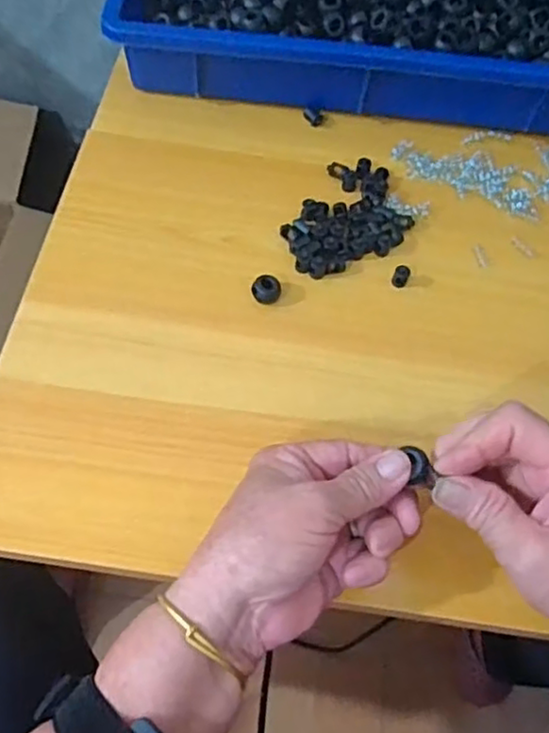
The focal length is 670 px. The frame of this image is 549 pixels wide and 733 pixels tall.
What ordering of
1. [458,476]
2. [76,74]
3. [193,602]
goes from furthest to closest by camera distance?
[76,74] → [458,476] → [193,602]

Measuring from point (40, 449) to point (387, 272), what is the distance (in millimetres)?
237

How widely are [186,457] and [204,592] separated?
103 mm

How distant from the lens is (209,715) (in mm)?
264

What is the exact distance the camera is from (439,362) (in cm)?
40.2

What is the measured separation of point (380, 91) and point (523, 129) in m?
0.108

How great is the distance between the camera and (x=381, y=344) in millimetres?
405

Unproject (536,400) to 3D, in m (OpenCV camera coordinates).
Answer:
(0.154, 0.020, 0.395)

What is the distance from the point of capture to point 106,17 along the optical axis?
1.488 ft

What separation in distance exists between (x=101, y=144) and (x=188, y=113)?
70mm

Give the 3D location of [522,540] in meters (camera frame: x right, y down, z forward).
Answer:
(0.102, 0.071, 0.276)

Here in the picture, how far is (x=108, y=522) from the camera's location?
1.102ft

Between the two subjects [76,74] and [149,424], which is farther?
[76,74]

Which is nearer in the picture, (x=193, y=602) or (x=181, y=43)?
(x=193, y=602)

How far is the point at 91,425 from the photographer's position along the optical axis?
1.194 feet

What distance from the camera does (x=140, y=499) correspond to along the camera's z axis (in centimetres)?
34.5

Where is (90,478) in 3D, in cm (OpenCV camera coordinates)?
(-9.7, 5.9, 34.8)

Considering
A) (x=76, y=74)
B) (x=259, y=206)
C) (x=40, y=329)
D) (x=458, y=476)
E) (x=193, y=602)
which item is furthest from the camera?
(x=76, y=74)

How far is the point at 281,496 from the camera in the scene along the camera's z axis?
0.919 feet

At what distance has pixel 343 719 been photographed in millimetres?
763

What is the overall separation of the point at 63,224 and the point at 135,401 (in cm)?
13.4

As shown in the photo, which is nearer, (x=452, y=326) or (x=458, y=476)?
(x=458, y=476)

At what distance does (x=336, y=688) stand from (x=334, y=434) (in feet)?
1.708
